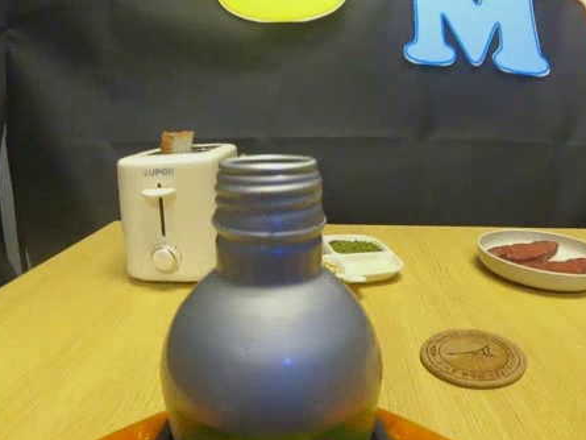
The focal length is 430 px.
Report the depth value at the surface at (440,82).
A) 1447 millimeters B) 703 millimeters C) 342 millimeters

B

From this vantage point, how far off is the surface at (565,25)?
A) 663 millimeters B) 1352 millimeters C) 2757 millimeters

A

Please determine whether the surface at (198,262) is closer to the camera than the surface at (397,82).
A) Yes B) No

A

Is the surface at (340,301) or is the surface at (279,0) the farther one from the camera?
A) the surface at (279,0) B) the surface at (340,301)

A

Find the distance between the surface at (532,185) and the camera.
A) 747 millimeters B) 522 millimeters

A

Based on this photo, what's the distance between the surface at (198,262) and the surface at (279,0)?
A) 883 millimeters B) 562 millimeters

B

Could you tell me how far apart the surface at (440,82) and the surface at (397,82) really are?
A) 135 millimeters B) 81 millimeters

B

